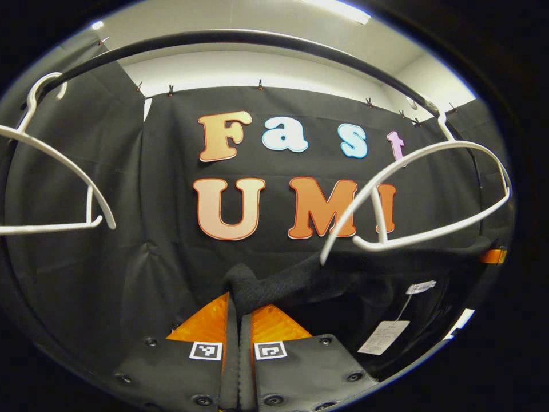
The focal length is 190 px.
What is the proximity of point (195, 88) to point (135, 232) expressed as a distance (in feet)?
3.395

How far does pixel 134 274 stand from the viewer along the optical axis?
1.765ft

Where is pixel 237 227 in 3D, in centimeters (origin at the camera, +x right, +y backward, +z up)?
(-15.0, -72.2, -9.9)

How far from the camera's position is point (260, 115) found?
84.1cm

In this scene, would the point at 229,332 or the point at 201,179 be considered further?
the point at 201,179

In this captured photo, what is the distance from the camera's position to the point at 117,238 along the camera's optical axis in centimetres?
48.9

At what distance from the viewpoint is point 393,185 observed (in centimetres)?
82.3

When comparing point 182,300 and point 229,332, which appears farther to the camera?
point 182,300

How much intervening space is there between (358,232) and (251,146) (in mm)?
677

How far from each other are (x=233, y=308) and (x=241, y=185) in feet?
2.193

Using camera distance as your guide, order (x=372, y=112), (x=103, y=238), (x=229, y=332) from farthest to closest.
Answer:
(x=372, y=112) > (x=103, y=238) > (x=229, y=332)

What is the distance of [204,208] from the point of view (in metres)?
0.723

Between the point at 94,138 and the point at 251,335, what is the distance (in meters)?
0.761

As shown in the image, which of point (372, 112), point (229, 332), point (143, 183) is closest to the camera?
point (229, 332)

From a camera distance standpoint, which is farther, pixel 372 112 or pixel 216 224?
pixel 372 112

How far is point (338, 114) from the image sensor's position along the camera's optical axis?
925 mm

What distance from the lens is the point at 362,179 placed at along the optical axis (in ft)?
2.729

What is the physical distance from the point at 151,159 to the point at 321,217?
847mm

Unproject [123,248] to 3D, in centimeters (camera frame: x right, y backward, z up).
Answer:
(-57.6, -51.1, -19.0)

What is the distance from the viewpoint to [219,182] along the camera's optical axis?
73.5 cm

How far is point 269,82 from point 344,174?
2.954 feet

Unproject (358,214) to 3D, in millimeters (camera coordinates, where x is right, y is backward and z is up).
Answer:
(411, -824, -43)

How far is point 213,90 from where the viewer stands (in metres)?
0.854
